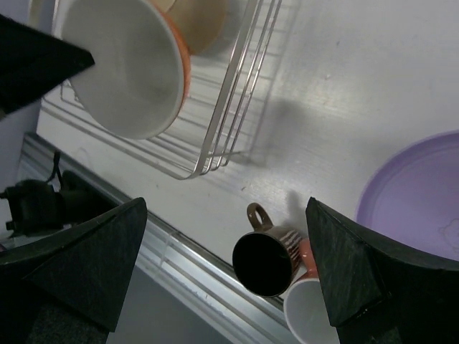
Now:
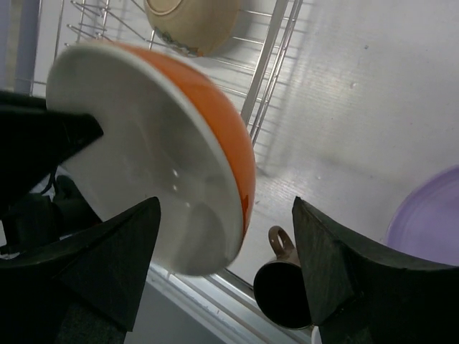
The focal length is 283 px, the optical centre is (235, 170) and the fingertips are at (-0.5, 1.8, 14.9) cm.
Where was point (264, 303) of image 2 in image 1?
[242, 274]
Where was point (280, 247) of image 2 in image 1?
[258, 222]
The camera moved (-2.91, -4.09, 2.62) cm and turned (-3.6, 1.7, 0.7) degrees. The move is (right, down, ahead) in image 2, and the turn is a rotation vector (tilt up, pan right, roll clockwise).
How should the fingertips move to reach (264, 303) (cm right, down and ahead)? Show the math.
Same point in image 1: (242, 274)
Lens distortion: small
Corrected for the turn = (242, 274) rotated by (3.6, -1.7, -0.7) degrees = (235, 254)
Parallax in y = 254 - 303 = -49 px
Pixels from centre = 254 - 170 = 84 px
Depth = (focal length × move down - pixels from centre × move ahead) / parallax = (283 × (-4.09) - 84 × 2.62) / (-49) = (-1157.47 - 220.08) / (-49) = -1377.55 / (-49) = 28.1 cm
Right of the camera = (x - centre x) × depth / focal length = (264 - 235) × 28.1 / 283 = 2.9 cm
Down from the camera = (y - centre y) × depth / focal length = (303 - 170) × 28.1 / 283 = 13.2 cm
From the fingertips = (right, down, depth) - fingertips = (2.9, 13.2, 28.1) - (-0.5, 1.8, 14.9) = (3.4, 11.4, 13.2) cm
Between the fingers? no
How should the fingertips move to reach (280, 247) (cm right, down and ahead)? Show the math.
Same point in image 1: (258, 222)
Lens distortion: small
Corrected for the turn = (258, 222) rotated by (3.6, -1.7, -0.7) degrees = (250, 203)
Parallax in y = 203 - 247 = -44 px
Pixels from centre = 203 - 170 = 33 px
Depth = (focal length × move down - pixels from centre × move ahead) / parallax = (283 × (-4.09) - 33 × 2.62) / (-44) = (-1157.47 - 86.46) / (-44) = -1243.93 / (-44) = 28.3 cm
Right of the camera = (x - centre x) × depth / focal length = (280 - 235) × 28.3 / 283 = 4.5 cm
Down from the camera = (y - centre y) × depth / focal length = (247 - 170) × 28.3 / 283 = 7.7 cm
From the fingertips = (right, down, depth) - fingertips = (4.5, 7.7, 28.3) - (-0.5, 1.8, 14.9) = (5.0, 5.9, 13.4) cm
Between the fingers? no
